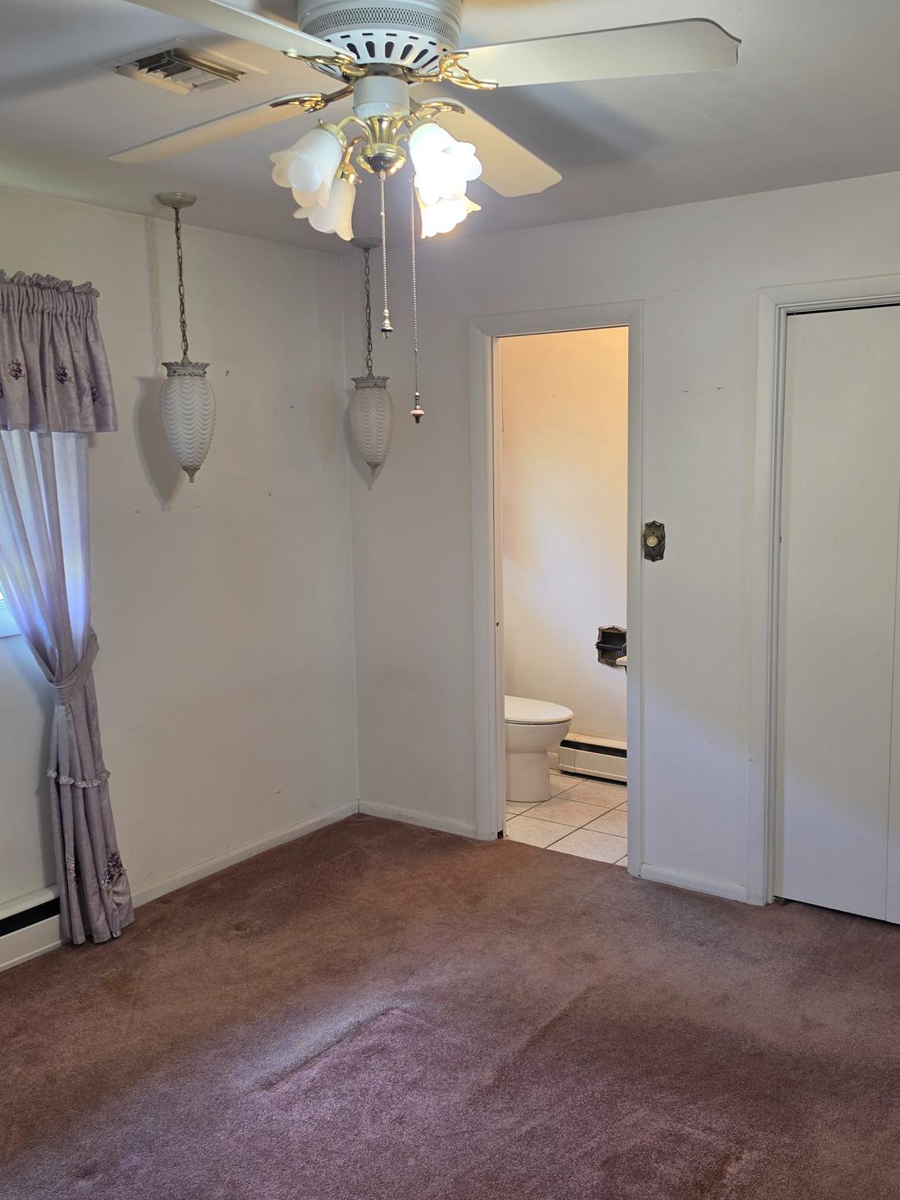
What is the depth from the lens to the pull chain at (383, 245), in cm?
193.9
